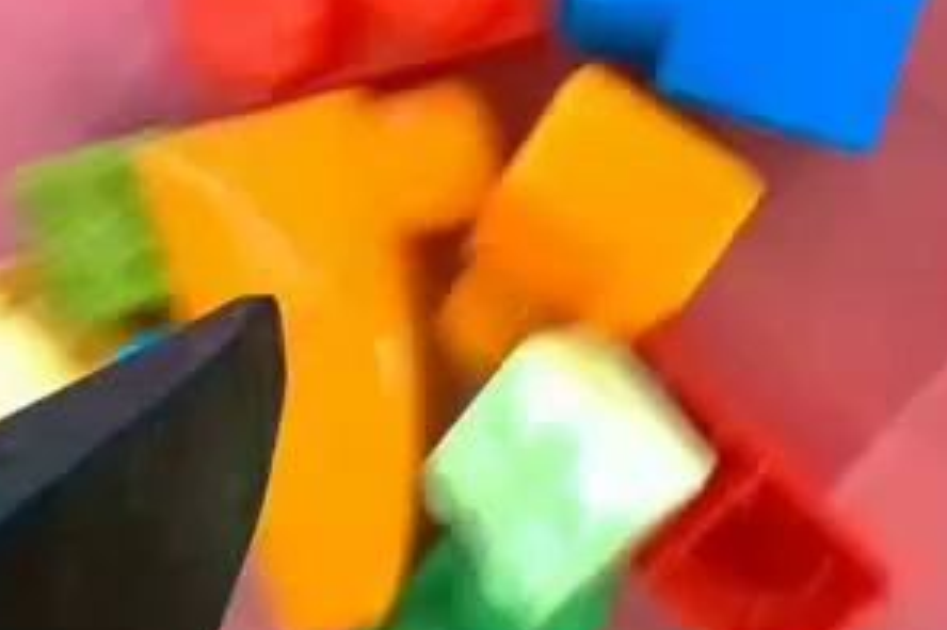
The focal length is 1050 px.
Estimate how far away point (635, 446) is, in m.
0.159
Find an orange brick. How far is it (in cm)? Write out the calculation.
Position in the image: (299, 190)
Endpoints: (301, 104), (418, 513)
Apparent size = sqrt((418 - 301)^2 + (513 - 104)^2) = 425 px
True size: about 7.6 cm
Distance from the camera = focal length * true size / apparent size = 1050 * 7.6 / 425 = 18.8 cm
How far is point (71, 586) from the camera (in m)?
0.069
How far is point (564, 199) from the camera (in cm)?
14.7
